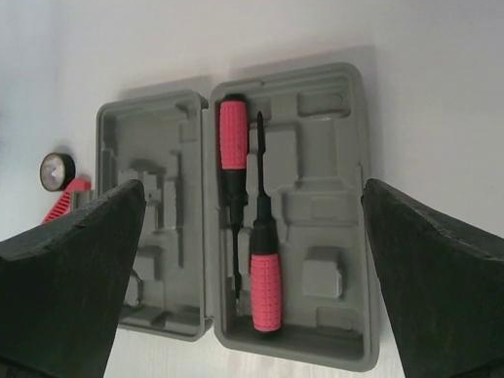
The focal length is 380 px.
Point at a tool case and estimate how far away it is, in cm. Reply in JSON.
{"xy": [158, 139], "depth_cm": 35.0}
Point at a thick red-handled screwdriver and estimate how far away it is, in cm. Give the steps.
Location: (266, 292)
Opposite edges: (260, 112), (267, 331)
Size in the image = sqrt((267 - 260)^2 + (331 - 112)^2) = 219 px
Physical size ≈ 15.9 cm
Depth = focal length * physical size / size in the image = 380 * 15.9 / 219 = 27.6 cm
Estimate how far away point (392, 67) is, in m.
0.268
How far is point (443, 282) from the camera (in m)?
0.087
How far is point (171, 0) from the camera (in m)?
0.367
